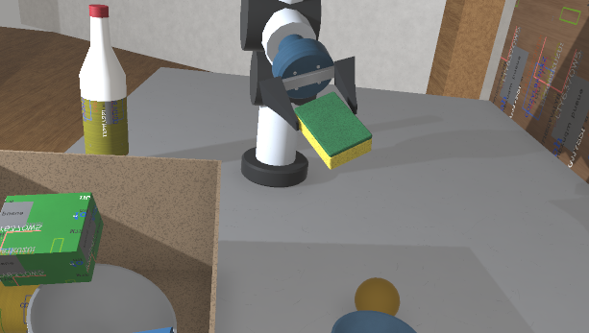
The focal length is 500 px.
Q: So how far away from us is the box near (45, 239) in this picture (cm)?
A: 45.0 centimetres
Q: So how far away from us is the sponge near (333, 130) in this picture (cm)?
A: 62.3 centimetres
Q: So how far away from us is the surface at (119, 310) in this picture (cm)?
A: 53.5 centimetres
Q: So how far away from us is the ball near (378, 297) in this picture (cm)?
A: 60.9 centimetres
